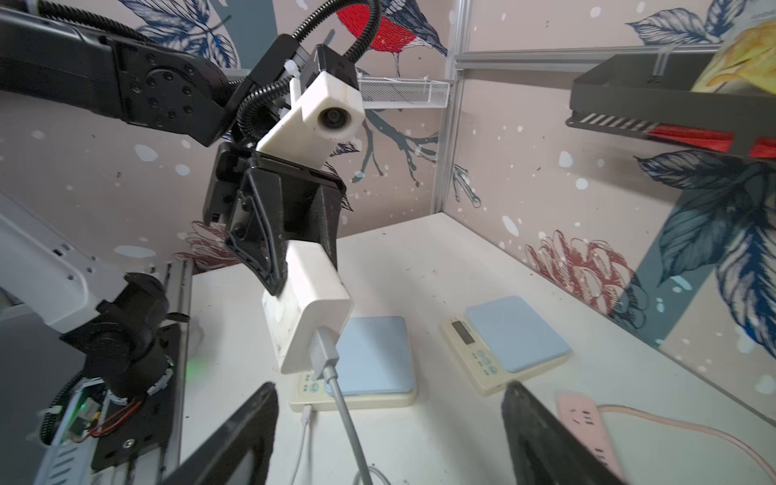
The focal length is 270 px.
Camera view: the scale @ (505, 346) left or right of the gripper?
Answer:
right
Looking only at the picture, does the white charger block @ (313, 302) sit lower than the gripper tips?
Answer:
No
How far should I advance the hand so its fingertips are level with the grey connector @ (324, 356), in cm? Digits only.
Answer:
3.7
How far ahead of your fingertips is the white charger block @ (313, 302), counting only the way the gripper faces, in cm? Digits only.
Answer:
4.9
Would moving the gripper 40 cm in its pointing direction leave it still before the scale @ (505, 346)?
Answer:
No
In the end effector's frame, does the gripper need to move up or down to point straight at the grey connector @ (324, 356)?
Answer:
down
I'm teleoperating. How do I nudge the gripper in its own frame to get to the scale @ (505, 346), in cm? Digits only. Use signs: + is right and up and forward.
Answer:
18.2, -24.7, 25.7
